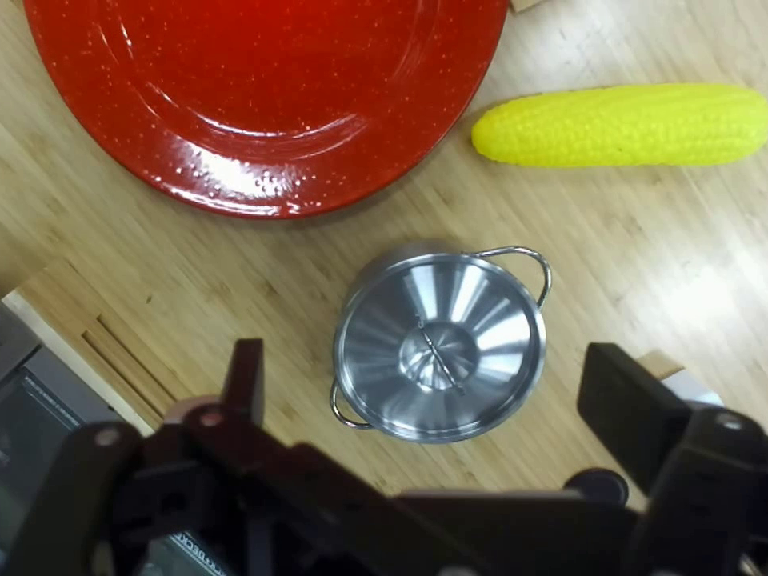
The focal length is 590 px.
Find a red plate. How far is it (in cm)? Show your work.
Location: (270, 92)
Endpoints: (70, 109), (465, 109)
Apparent span = 465 - 70 = 395 px
Real span ≈ 22.0 cm
Distance = focal length * real span / apparent span = 590 * 22.0 / 395 = 32.9 cm
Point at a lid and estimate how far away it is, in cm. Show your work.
Location: (446, 353)
Endpoints: (335, 338), (546, 349)
Apparent span = sqrt((546 - 335)^2 + (349 - 338)^2) = 211 px
Real span ≈ 11.9 cm
Distance = focal length * real span / apparent span = 590 * 11.9 / 211 = 33.3 cm
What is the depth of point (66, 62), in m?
0.32
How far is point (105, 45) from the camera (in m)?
0.33
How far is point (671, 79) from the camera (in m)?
0.34
